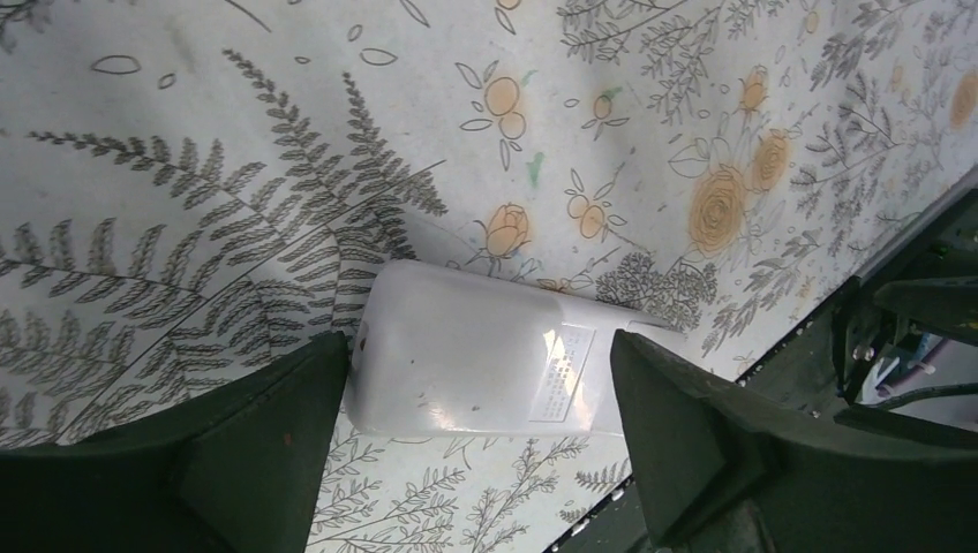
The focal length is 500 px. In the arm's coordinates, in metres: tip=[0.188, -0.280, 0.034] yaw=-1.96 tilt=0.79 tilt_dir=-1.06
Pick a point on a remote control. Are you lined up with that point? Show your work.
Remote control: at (484, 366)
Going straight down, the gripper lands at: (472, 336)
Offset right in the image ≈ 0.005 m
Offset up in the image ≈ -0.012 m
Image right, in the arm's axes = (cos(yaw), sin(yaw)) = (cos(-1.96), sin(-1.96)) = (-0.379, -0.925)
Image up, in the arm's axes = (-sin(yaw), cos(yaw)) = (0.925, -0.379)
Move = offset right × image right + offset up × image up = 0.005 × (-0.379, -0.925) + (-0.012) × (0.925, -0.379) = (-0.013, 0.000) m
Goal = tip + move = (0.188, -0.280) + (-0.013, 0.000) = (0.175, -0.280) m
Distance to move = √((-0.013)² + 0.000²) = 0.013 m
Lined up (within 0.02 m)? 0.013 < 0.02, so yes
